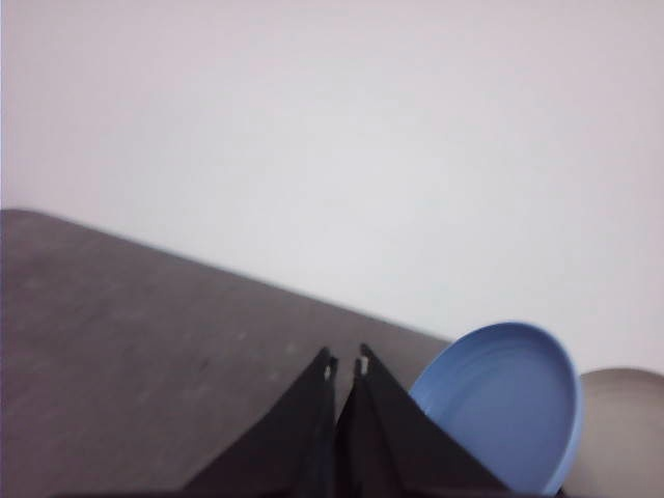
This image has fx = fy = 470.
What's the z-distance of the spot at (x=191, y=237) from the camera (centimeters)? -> 75.1 centimeters
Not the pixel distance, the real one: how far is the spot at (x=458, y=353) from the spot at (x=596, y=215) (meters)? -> 0.442 meters
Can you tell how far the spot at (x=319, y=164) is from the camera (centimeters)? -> 72.1 centimeters
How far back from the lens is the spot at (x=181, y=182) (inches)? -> 28.4 inches
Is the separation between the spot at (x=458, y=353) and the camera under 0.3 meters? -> nope
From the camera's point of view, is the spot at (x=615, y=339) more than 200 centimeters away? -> nope
